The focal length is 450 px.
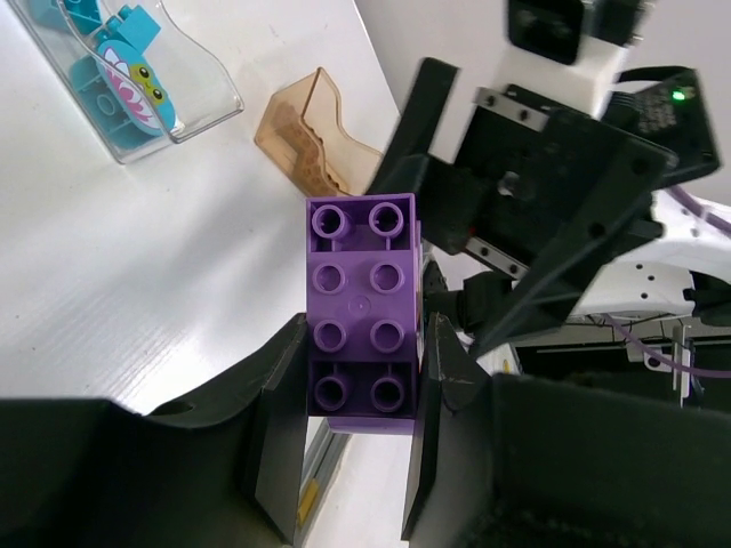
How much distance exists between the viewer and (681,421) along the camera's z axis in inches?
1.43

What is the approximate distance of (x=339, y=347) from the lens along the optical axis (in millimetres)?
127

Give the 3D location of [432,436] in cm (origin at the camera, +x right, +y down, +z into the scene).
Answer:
(1.1, 2.5, 7.1)

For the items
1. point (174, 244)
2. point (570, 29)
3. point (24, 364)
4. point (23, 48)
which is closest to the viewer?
point (570, 29)

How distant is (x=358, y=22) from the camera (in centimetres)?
65.4

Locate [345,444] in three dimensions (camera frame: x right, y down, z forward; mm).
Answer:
(-21, 177, 475)

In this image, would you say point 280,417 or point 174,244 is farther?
point 174,244

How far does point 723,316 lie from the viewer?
1.511 ft

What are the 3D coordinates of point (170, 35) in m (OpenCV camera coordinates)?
(-0.160, -0.198, 0.363)

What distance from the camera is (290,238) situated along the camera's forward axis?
17.98 inches

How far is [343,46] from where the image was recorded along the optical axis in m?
0.604

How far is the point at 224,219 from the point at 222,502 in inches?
13.67

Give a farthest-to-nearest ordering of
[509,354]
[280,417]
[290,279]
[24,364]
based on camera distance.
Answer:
1. [509,354]
2. [290,279]
3. [24,364]
4. [280,417]

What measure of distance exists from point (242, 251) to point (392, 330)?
0.978ft

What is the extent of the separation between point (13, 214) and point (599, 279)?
0.550 metres

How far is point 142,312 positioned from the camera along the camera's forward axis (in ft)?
1.016

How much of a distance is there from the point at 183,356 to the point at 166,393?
0.095 ft

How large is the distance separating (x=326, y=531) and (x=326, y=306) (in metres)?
0.382

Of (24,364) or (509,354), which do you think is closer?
(24,364)

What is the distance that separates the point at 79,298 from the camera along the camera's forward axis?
0.905 ft

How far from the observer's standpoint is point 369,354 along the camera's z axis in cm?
12.8

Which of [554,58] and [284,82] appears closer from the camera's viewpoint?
[554,58]

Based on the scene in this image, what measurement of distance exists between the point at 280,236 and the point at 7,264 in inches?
9.06
